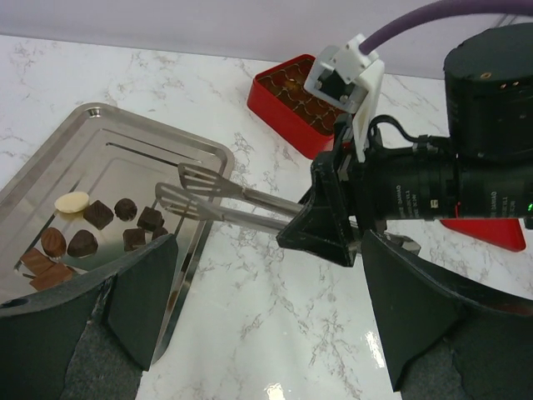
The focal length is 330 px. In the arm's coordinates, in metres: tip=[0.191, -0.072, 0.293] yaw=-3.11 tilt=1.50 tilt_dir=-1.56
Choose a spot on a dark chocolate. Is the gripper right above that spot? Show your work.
Dark chocolate: at (125, 207)
Going straight down, the gripper lands at: (203, 357)
Offset right in the picture: about -0.126 m
Offset up in the picture: about 0.175 m
Picture right, in the arm's axes = (cos(yaw), sin(yaw)) = (cos(-3.11), sin(-3.11)) = (-1.000, -0.032)
Picture up, in the arm's axes = (-sin(yaw), cos(yaw)) = (0.032, -1.000)
Move = offset right * picture right + offset up * picture up = -0.126 * (-1.000, -0.032) + 0.175 * (0.032, -1.000) = (0.132, -0.171) m
Target = tip + move = (0.191, -0.072) + (0.132, -0.171) = (0.323, -0.243) m
Distance to move = sqrt(0.132^2 + (-0.171)^2) = 0.216 m
Lined up (within 0.02 m)? 0.216 >= 0.02, so no
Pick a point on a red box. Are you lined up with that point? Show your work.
Red box: at (298, 116)
Going straight down, the gripper lands at: (203, 357)
Offset right in the picture: about 0.112 m
Offset up in the picture: about 0.372 m
Picture right, in the arm's axes = (cos(yaw), sin(yaw)) = (cos(-3.11), sin(-3.11)) = (-1.000, -0.032)
Picture up, in the arm's axes = (-sin(yaw), cos(yaw)) = (0.032, -1.000)
Move = offset right * picture right + offset up * picture up = 0.112 * (-1.000, -0.032) + 0.372 * (0.032, -1.000) = (-0.100, -0.376) m
Target = tip + move = (0.191, -0.072) + (-0.100, -0.376) = (0.091, -0.448) m
Distance to move = sqrt((-0.100)^2 + (-0.376)^2) = 0.389 m
Lined up (within 0.02 m)? 0.389 >= 0.02, so no
